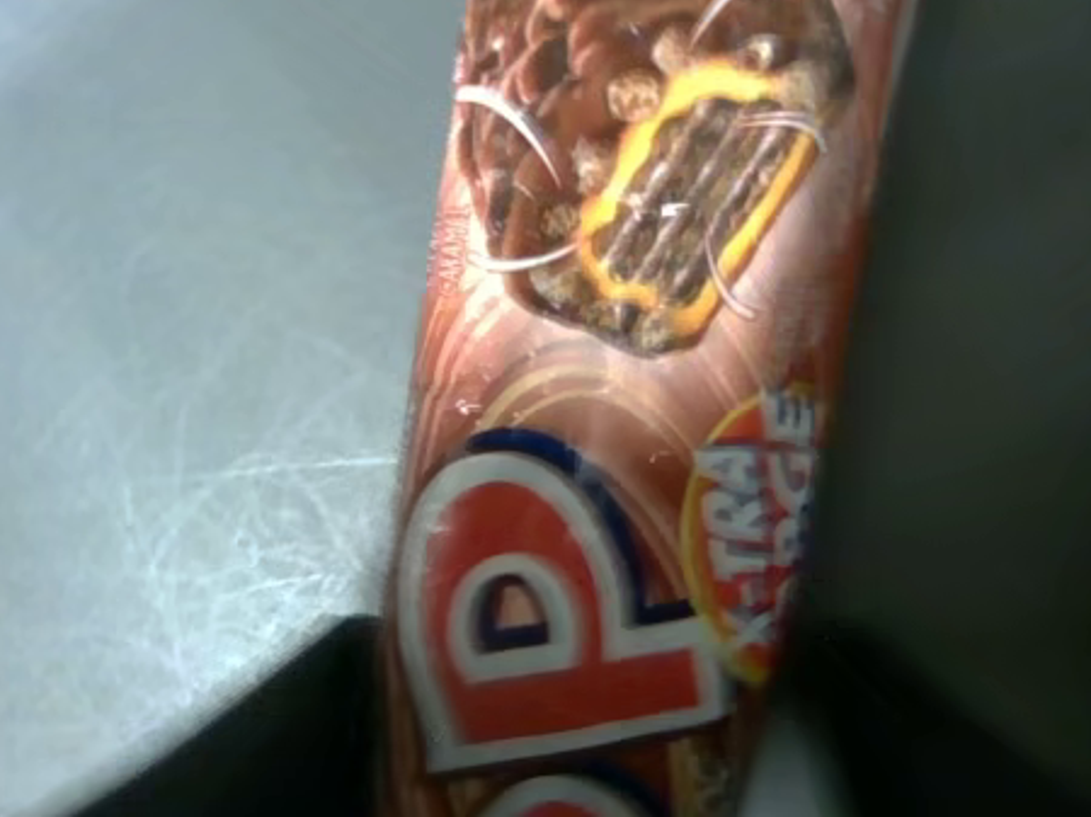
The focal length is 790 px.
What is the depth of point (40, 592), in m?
0.099
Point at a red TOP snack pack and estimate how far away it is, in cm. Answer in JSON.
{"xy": [675, 66], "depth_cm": 7.4}
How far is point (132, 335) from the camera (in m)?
0.096
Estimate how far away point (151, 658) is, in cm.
9.9
